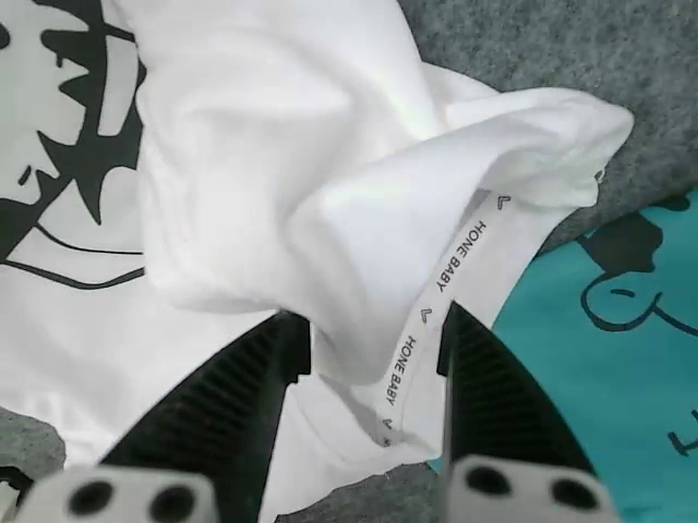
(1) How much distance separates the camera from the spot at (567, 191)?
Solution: 15.2 cm.
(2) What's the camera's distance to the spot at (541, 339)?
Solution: 17.7 cm.
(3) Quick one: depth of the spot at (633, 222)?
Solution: 16.2 cm.
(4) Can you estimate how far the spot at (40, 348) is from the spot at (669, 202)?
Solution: 23.8 cm.
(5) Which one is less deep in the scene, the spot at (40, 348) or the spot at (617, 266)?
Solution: The spot at (617, 266).
